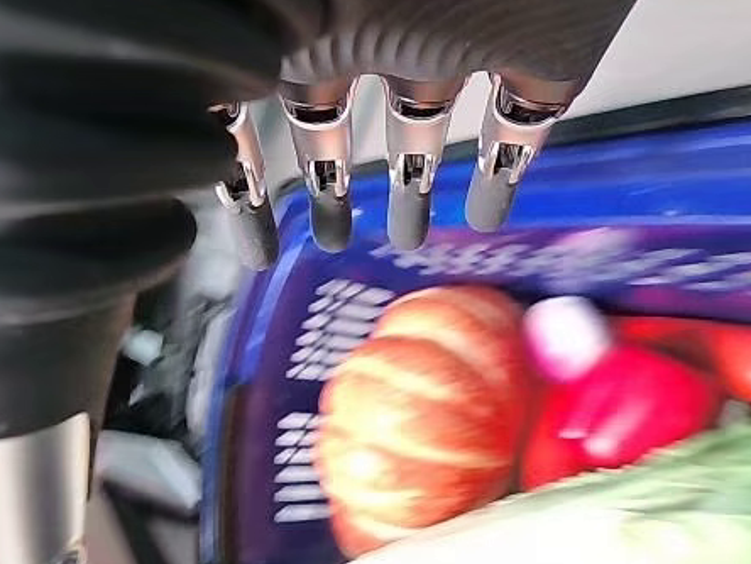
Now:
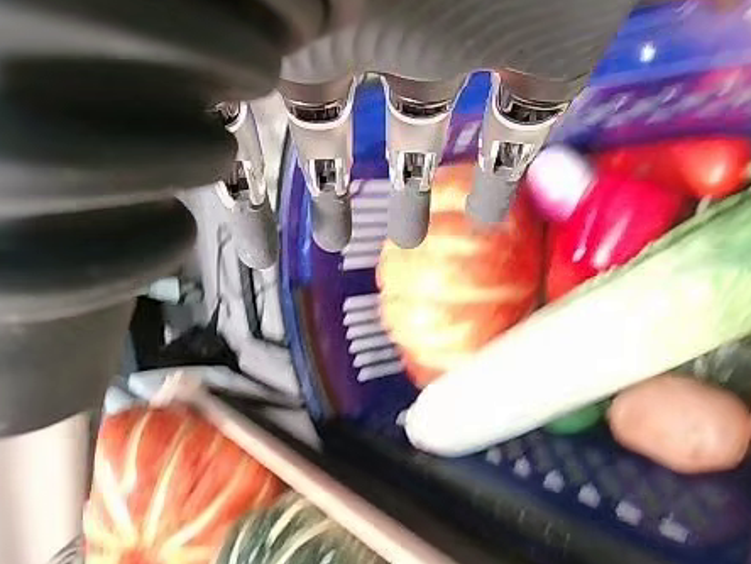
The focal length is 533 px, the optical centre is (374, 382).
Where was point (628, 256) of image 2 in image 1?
[634, 456]
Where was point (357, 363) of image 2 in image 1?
[281, 496]
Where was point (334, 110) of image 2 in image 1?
on the gripper
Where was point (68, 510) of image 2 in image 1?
on the gripper
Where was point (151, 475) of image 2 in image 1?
out of view
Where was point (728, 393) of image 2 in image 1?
out of view
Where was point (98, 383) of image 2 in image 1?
on the gripper
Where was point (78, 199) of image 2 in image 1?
on the gripper
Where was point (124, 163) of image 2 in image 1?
on the gripper
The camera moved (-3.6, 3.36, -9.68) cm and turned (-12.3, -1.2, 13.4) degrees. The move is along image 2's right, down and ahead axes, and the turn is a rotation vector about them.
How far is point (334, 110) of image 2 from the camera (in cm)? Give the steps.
Match in image 1: it moves with the camera, so can't triangulate
Depth ≈ 12.3 cm
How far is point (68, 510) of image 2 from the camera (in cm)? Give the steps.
Match in image 1: it moves with the camera, so can't triangulate
Depth ≈ 6.6 cm
